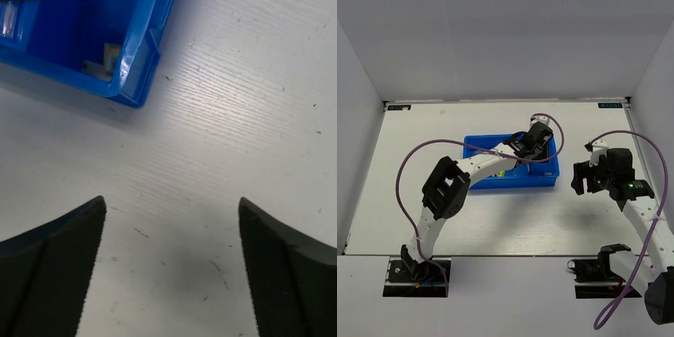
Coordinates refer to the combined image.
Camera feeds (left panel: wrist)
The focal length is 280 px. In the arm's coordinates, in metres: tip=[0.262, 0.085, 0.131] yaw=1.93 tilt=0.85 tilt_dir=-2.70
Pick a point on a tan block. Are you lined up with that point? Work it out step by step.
Tan block: at (108, 52)
Going straight down, the gripper lands at: (188, 185)
Gap right in the image ≈ -0.071 m
Gap up in the image ≈ 0.122 m
Image right, in the arm's axes = (cos(yaw), sin(yaw)) = (cos(1.93), sin(1.93)) = (-0.352, 0.936)
Image up, in the arm's axes = (-sin(yaw), cos(yaw)) = (-0.936, -0.352)
Move = gap right × image right + gap up × image up = -0.071 × (-0.352, 0.936) + 0.122 × (-0.936, -0.352) = (-0.089, -0.109) m
Target = tip + move = (0.262, 0.085) + (-0.089, -0.109) = (0.173, -0.024) m
Length of the move = √((-0.089)² + (-0.109)²) = 0.141 m
Lined up (within 0.02 m)? 0.141 ≥ 0.02, so no
